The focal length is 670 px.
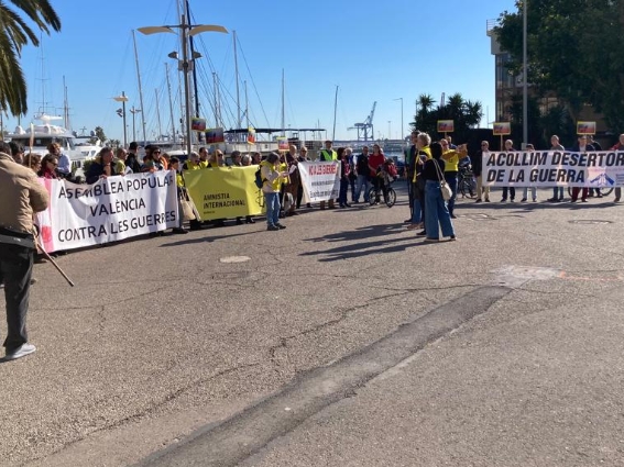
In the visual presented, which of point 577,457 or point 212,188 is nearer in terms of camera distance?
point 577,457

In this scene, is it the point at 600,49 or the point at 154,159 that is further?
the point at 600,49

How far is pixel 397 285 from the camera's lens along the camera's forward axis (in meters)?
8.44

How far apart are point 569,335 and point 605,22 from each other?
3851cm

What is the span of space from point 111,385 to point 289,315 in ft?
7.63

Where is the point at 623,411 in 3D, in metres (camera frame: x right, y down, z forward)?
(2.07, 1.18, 4.38)

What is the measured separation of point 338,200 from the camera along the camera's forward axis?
799 inches

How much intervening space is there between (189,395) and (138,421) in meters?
0.52

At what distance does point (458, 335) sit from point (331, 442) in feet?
8.15

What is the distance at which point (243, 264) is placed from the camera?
1041 centimetres

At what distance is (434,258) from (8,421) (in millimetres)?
6727

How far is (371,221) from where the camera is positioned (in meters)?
15.2

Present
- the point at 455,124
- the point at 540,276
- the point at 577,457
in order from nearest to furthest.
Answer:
the point at 577,457, the point at 540,276, the point at 455,124

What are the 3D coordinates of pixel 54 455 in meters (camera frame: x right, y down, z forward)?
(-1.60, 1.39, 4.20)

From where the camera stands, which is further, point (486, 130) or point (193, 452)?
point (486, 130)

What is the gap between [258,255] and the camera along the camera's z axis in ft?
36.6

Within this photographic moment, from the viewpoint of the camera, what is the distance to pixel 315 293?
8.17 metres

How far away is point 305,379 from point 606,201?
15.4 meters

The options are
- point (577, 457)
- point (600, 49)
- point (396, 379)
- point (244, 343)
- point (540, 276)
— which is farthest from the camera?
point (600, 49)

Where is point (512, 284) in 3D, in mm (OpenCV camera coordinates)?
(2497, 631, 8259)

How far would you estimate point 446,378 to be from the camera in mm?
5139

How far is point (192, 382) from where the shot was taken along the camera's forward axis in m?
5.34

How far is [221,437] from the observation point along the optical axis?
4.31m
